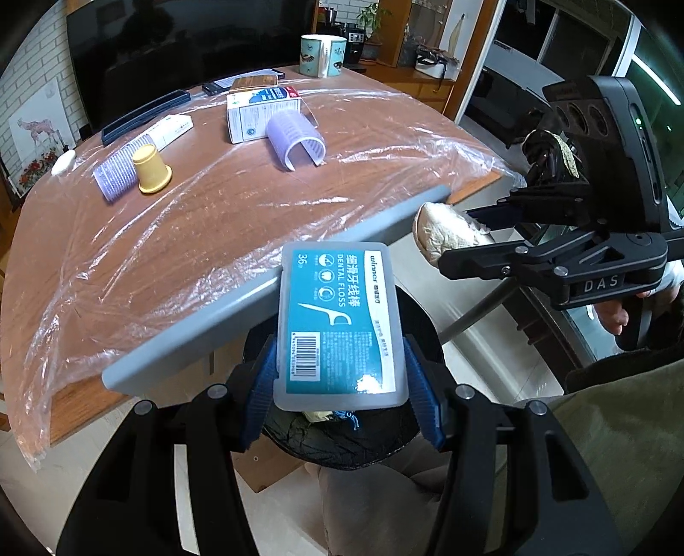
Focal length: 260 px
> What's the minimum gripper opening that fits around the dental floss box?
Best guess: 2.0 inches.
> Need to know the nearer one: the black-lined bin or the table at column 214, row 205.
The table, it seems.
> What is the distance between the camera and the dental floss box?
4.2 inches from the camera.
